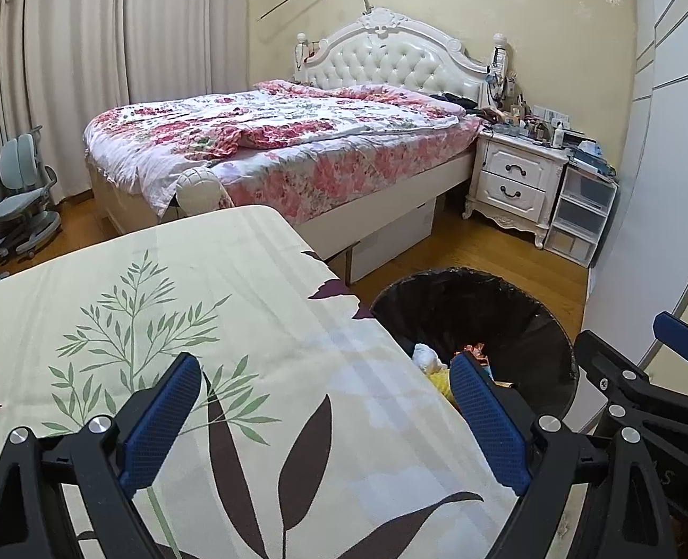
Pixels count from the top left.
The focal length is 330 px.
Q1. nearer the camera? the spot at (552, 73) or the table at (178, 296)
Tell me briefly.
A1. Going with the table at (178, 296).

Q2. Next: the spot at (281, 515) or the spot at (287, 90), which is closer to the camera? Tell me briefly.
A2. It's the spot at (281, 515).

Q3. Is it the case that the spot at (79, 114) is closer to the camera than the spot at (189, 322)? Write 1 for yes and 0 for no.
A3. 0

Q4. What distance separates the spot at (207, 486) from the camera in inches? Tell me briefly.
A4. The spot at (207, 486) sits about 5.8 in away.

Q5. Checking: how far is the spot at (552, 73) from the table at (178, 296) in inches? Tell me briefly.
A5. Roughly 89.8 in.

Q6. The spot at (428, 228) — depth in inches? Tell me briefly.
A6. The spot at (428, 228) sits about 65.3 in away.

